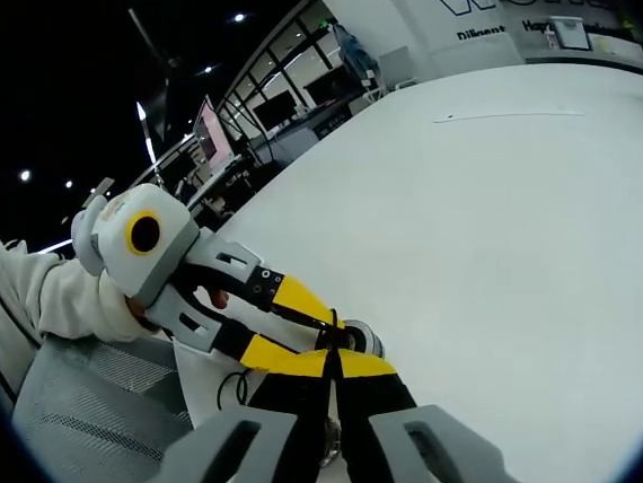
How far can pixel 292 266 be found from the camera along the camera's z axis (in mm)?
272

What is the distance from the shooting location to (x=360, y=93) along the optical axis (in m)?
2.107

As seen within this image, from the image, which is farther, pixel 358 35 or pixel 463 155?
pixel 358 35

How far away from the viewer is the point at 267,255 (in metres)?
0.328

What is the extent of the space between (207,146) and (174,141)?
520.1 centimetres

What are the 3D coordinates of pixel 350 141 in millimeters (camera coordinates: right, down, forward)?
(71, -247, 555)

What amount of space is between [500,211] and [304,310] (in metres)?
0.173

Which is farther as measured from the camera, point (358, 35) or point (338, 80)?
point (338, 80)

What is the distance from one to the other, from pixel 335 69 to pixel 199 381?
3.388 m

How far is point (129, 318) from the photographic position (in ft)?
0.471

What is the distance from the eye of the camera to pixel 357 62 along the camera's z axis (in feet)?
6.075

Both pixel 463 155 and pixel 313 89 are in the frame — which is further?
pixel 313 89

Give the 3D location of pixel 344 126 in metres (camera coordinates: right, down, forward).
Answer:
(0.078, -0.391, 0.750)

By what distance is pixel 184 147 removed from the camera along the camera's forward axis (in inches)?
183.56

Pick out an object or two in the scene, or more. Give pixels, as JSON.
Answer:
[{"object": "thin rubber ring", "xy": [333, 314]}]

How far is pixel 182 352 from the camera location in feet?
0.856

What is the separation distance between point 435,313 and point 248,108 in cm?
569.4

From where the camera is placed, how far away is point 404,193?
0.843 feet
